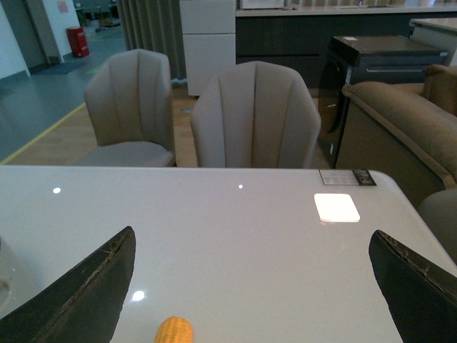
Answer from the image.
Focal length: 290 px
* **offset from gripper axis to the corn:** 7.9 cm left, then 29.5 cm down
* **TCP advance needed to reach the corn:** 14.3 cm
